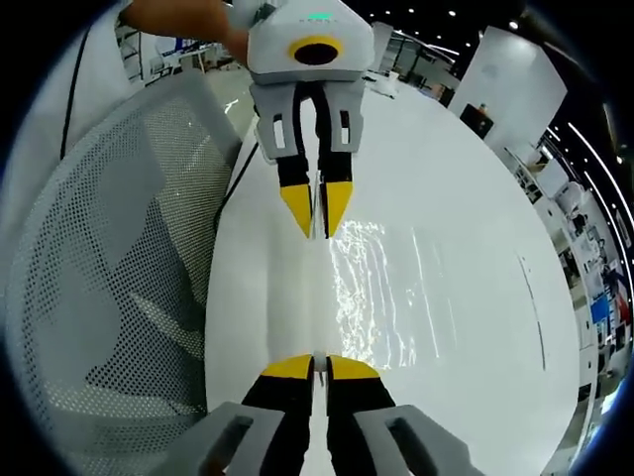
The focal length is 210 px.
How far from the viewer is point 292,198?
0.152m

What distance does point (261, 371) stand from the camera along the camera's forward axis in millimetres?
153

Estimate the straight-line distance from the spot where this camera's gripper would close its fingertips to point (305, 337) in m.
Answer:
0.055

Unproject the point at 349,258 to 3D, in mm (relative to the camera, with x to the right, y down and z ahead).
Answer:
(34, 4, 224)

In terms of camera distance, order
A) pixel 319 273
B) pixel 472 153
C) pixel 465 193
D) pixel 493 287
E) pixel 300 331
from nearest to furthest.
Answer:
pixel 300 331, pixel 319 273, pixel 493 287, pixel 465 193, pixel 472 153

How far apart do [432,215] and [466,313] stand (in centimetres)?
16.1

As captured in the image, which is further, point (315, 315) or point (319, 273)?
point (319, 273)

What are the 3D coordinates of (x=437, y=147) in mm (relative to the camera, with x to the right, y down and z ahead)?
(342, -306, 470)

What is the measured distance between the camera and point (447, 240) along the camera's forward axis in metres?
0.275

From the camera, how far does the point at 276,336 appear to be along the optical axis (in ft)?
0.559

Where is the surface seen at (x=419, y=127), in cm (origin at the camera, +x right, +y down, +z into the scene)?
(32.9, -41.0, 52.7)

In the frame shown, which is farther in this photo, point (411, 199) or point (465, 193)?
point (465, 193)

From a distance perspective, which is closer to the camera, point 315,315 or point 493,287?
point 315,315

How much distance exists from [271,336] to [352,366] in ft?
0.329

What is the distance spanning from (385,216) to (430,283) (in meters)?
0.105

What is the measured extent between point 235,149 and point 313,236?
240 mm

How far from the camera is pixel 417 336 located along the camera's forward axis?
19.3 centimetres

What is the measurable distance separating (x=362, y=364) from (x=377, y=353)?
103mm

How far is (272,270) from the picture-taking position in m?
0.201

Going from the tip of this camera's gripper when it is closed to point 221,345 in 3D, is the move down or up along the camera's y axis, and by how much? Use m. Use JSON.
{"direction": "down", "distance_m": 0.023}

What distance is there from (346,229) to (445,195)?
247 mm

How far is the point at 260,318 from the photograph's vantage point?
0.575 feet

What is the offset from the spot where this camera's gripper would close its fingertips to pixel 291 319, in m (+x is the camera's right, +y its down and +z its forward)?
(-0.034, 0.003, 0.053)

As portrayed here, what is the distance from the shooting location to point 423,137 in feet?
1.573

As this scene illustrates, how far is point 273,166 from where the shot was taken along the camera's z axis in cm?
27.7

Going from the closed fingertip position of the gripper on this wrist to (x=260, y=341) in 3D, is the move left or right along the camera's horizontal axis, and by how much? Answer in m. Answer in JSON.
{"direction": "left", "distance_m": 0.061}

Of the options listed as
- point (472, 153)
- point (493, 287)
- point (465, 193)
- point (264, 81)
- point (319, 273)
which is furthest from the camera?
point (472, 153)
